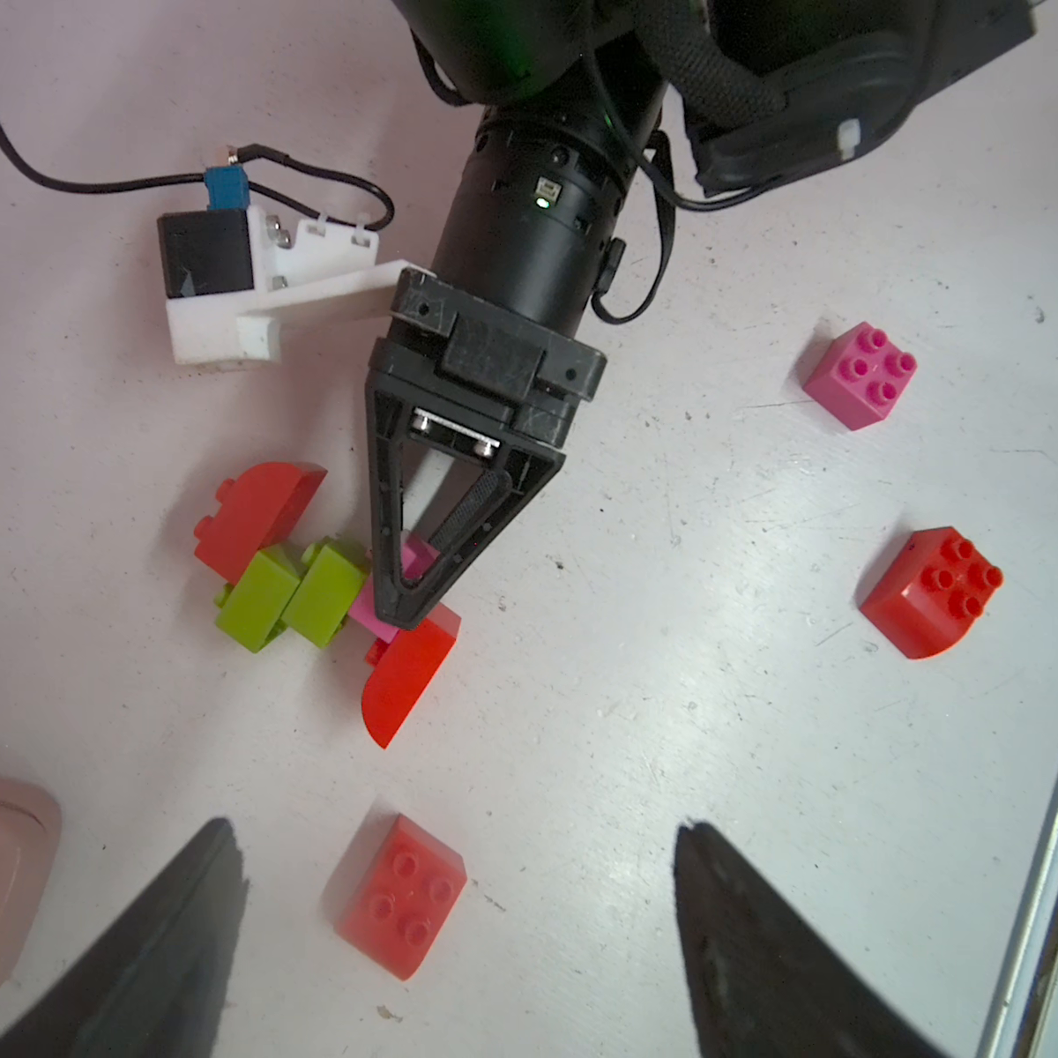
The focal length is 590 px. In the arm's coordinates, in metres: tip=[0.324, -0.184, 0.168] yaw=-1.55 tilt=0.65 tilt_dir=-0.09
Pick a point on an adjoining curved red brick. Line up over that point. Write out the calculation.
Adjoining curved red brick: at (409, 682)
Where the gripper would land: (421, 719)
Gap right in the picture ≈ -0.005 m
Gap up in the picture ≈ 0.016 m
Picture right, in the arm's axes = (cos(yaw), sin(yaw)) = (cos(-1.55), sin(-1.55)) = (0.021, -1.000)
Picture up, in the arm's axes = (-sin(yaw), cos(yaw)) = (1.000, 0.021)
Move = gap right × picture right + gap up × picture up = -0.005 × (0.021, -1.000) + 0.016 × (1.000, 0.021) = (0.016, 0.005) m
Goal = tip + move = (0.324, -0.184) + (0.016, 0.005) = (0.340, -0.179) m
Length of the move = √(0.016² + 0.005²) = 0.017 m
Already lined up (within 0.02 m)? 0.017 < 0.02, so yes
